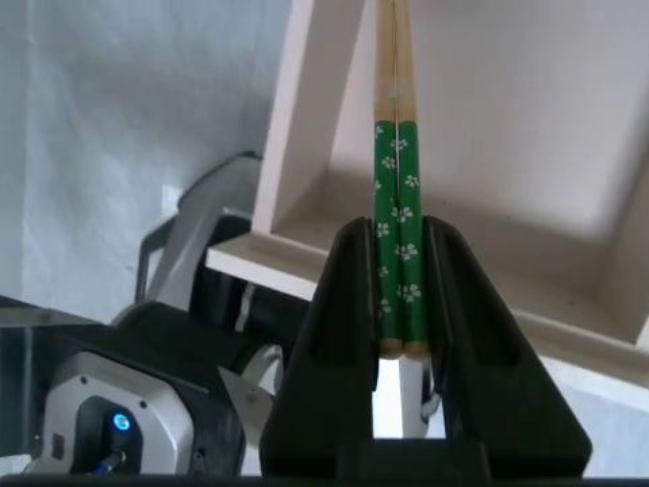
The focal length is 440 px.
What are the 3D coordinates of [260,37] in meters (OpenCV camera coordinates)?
(-0.125, -0.409, 0.889)

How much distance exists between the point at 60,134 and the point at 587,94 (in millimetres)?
1138

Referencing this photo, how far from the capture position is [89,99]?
3.465 ft

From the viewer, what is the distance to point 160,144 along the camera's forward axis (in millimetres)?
1023

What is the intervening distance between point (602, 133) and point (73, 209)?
118.1 centimetres

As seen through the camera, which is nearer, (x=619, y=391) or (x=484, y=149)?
(x=619, y=391)

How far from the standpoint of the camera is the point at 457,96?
0.471m

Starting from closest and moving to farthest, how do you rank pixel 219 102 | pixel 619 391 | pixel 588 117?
1. pixel 619 391
2. pixel 588 117
3. pixel 219 102

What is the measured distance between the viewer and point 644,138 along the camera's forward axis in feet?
1.376

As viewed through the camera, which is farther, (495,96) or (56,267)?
(56,267)

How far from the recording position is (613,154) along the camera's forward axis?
1.420 feet

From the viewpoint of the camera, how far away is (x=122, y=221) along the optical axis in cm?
113.2

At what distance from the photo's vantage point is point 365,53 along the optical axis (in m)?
0.480

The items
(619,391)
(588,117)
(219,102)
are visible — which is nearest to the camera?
(619,391)

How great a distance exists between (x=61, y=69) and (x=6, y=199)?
0.352 metres

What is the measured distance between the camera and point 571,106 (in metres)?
0.436

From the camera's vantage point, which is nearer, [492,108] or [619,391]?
[619,391]

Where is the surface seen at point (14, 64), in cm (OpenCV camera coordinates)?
(-68.9, -40.1, 104.9)

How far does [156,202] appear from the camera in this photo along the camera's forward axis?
1078mm

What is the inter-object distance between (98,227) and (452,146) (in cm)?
98.9

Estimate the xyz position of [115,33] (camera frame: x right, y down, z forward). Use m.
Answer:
(-0.447, -0.453, 0.992)

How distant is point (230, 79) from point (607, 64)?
71.4 cm

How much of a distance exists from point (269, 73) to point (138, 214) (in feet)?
1.574
